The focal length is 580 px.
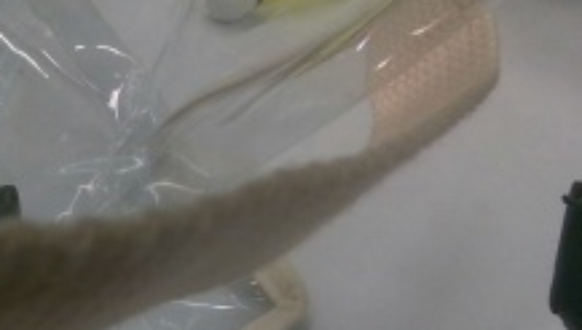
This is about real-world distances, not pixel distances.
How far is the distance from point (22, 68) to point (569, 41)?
0.273 meters

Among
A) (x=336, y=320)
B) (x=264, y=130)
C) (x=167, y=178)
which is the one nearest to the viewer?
(x=336, y=320)

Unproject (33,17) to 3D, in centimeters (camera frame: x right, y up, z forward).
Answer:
(-12.1, 6.9, 26.3)

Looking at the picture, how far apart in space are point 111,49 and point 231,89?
0.194 feet

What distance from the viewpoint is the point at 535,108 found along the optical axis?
27.5cm

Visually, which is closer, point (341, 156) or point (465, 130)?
point (341, 156)

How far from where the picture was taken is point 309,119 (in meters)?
0.244

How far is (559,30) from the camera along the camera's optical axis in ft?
1.073

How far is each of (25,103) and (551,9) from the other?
0.285m

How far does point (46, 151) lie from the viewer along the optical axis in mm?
207

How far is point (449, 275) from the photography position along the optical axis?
0.659ft

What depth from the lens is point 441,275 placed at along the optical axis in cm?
20.0

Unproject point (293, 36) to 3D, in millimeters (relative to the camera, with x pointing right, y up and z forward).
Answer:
(0, 63, 286)

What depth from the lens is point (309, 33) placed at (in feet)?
0.953

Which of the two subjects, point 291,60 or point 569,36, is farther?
point 569,36

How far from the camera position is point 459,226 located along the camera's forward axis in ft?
0.713

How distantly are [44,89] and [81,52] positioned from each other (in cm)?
3.0

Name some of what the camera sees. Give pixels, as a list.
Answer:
- beige strap (65, 264)
